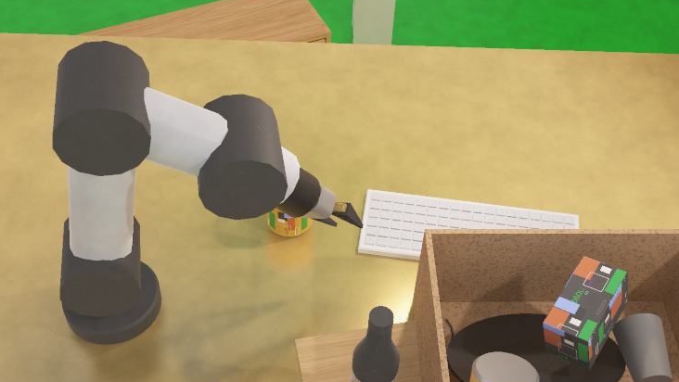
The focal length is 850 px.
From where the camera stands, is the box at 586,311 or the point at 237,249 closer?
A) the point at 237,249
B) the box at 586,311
B

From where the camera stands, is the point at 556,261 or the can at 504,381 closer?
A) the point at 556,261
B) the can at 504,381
B

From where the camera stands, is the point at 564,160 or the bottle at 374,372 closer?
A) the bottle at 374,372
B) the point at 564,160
A

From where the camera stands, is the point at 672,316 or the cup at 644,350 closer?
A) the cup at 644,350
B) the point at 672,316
A

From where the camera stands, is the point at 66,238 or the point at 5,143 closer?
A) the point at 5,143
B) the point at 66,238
B

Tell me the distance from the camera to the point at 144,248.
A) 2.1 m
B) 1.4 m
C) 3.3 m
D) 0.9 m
B

